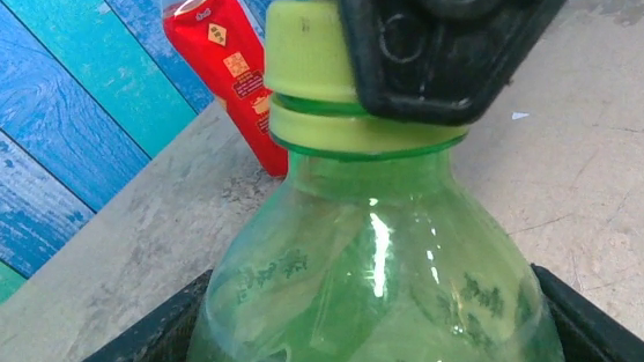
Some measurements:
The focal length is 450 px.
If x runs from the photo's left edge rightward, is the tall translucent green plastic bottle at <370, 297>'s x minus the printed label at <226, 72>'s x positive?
yes
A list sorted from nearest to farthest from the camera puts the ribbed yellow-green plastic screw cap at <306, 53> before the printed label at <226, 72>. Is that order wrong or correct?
correct
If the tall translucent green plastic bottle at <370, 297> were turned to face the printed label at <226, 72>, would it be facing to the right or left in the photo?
left
